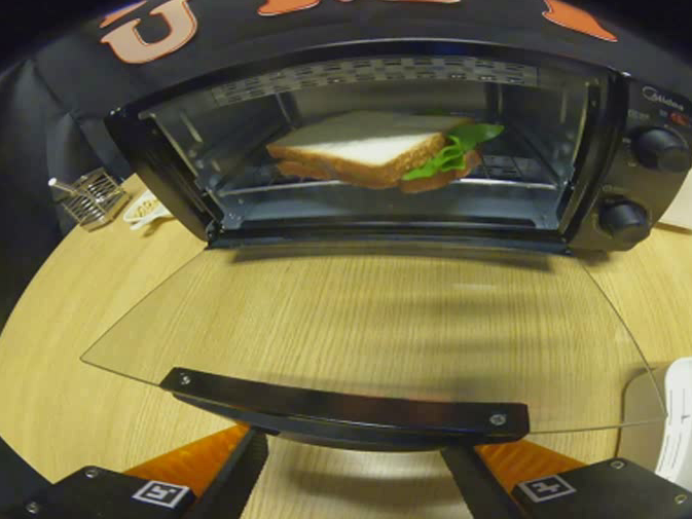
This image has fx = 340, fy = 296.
Operator: Guess how far the spot at column 377, row 320 is from the lens.
Robot: 9.2 in
Operator: Please determine whether the spot at column 181, row 197 is closer to the camera than the toaster oven at column 405, row 150. (yes/no)
Robot: no
Operator: What distance separates the spot at column 245, row 151 from the camera?
Robot: 12.5 in
